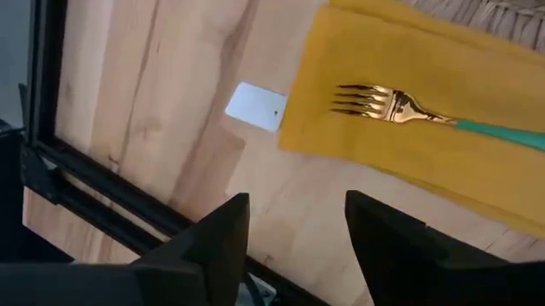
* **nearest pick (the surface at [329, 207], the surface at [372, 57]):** the surface at [372, 57]
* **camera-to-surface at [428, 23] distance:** 187 mm
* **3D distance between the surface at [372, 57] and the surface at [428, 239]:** 166 mm
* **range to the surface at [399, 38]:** 191 mm
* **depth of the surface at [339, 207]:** 270 mm
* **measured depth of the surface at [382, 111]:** 217 mm
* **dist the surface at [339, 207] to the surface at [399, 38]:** 155 mm
